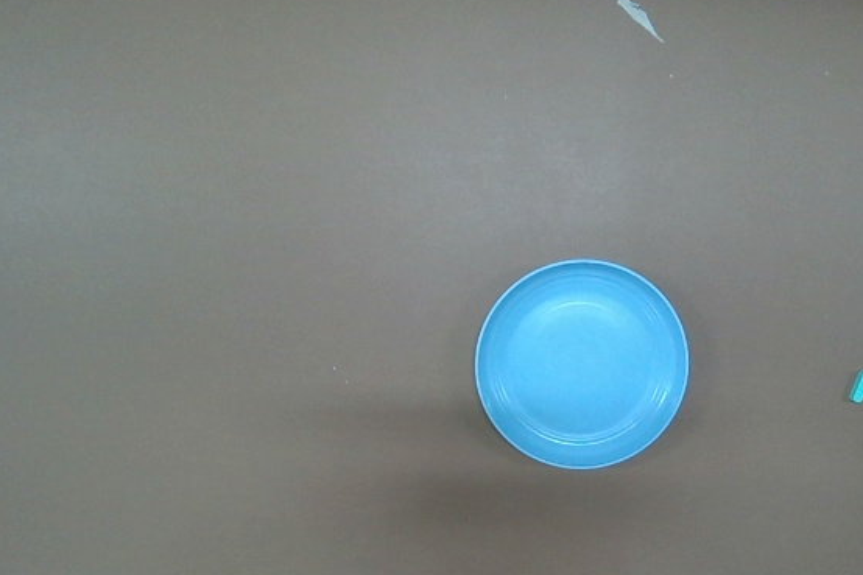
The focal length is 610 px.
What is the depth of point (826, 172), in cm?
54.7
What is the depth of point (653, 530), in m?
0.608
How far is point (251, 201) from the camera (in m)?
0.572
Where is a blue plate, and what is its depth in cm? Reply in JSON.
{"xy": [583, 351], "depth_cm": 57.6}
